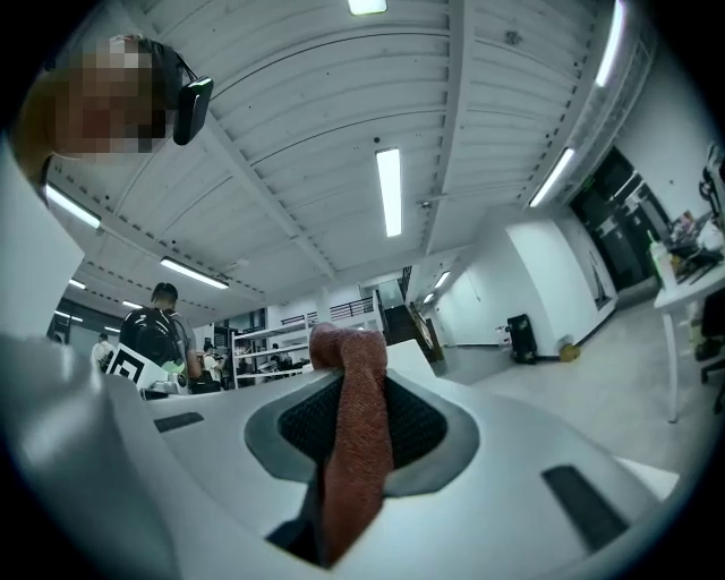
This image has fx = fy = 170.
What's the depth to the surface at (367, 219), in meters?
Approx. 2.500 m

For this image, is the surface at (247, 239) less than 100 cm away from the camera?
No

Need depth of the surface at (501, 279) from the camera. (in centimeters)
Approx. 283.7 cm

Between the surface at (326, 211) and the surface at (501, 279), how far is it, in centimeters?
Approx. 339.7 cm

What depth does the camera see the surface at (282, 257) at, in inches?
Approx. 114.1 in

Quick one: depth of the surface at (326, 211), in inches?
Approx. 85.7 in

